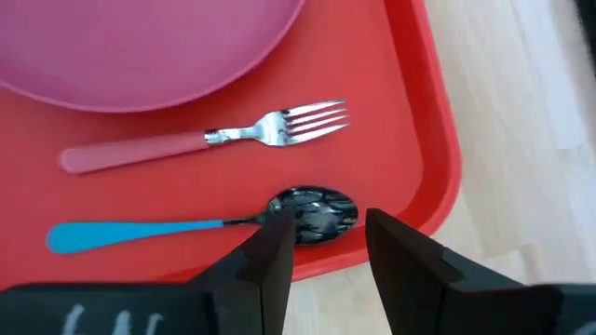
how much do we shift the wrist sideways to center the fingers on the spoon located at (196,223)
A. right 84 mm
B. left 84 mm

B. left 84 mm

How far forward is the spoon located at (196,223), measured from the fingertips along where the gripper points?
A. 174 mm
B. 87 mm
C. 346 mm
D. 689 mm

B. 87 mm

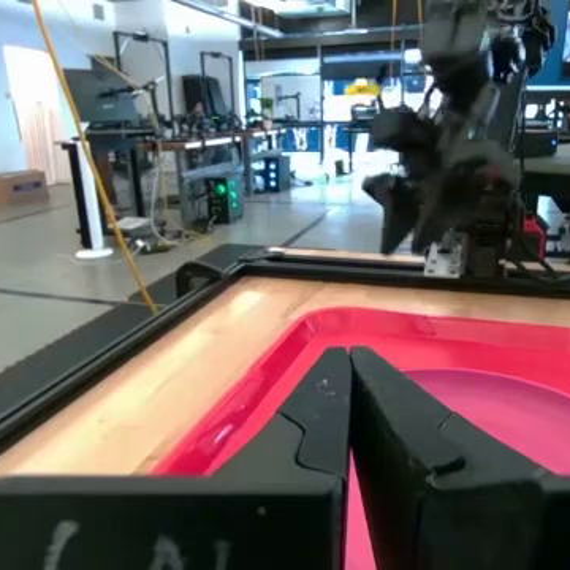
how much do we shift the wrist sideways to center the fingers on the tray located at (282,368)
A. left 31 mm
B. right 31 mm

A. left 31 mm

How far forward is the tray located at (282,368), measured from the fingertips along where the gripper points?
A. 355 mm
B. 233 mm

A. 355 mm

